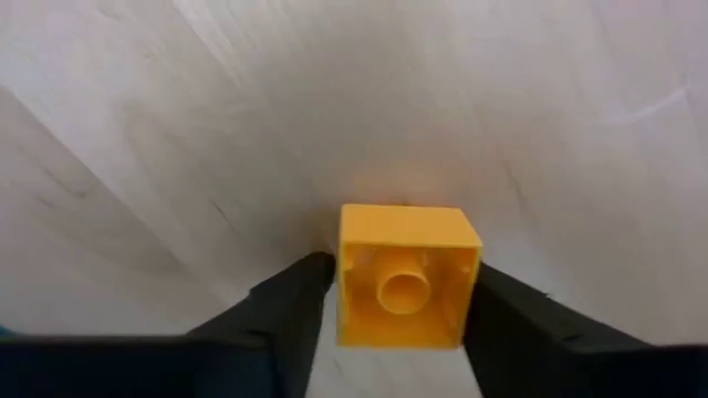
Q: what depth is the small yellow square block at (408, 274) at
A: approx. 76 mm
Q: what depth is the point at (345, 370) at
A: approx. 115 mm
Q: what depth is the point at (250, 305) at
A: approx. 68 mm
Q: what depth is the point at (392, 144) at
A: approx. 87 mm
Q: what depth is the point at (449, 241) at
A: approx. 75 mm
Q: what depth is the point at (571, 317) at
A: approx. 65 mm
